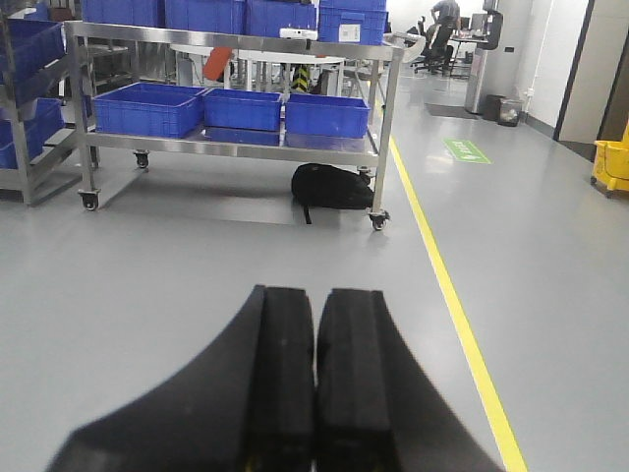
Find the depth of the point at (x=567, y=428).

I'd say 135.5 centimeters.

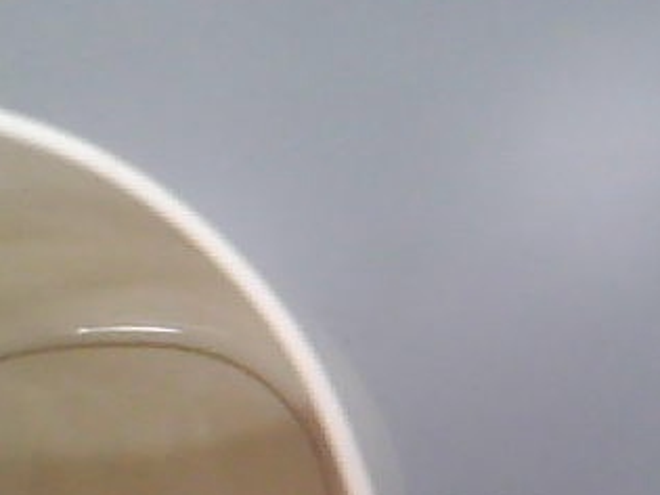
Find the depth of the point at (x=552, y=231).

I'd say 111.3 centimeters.

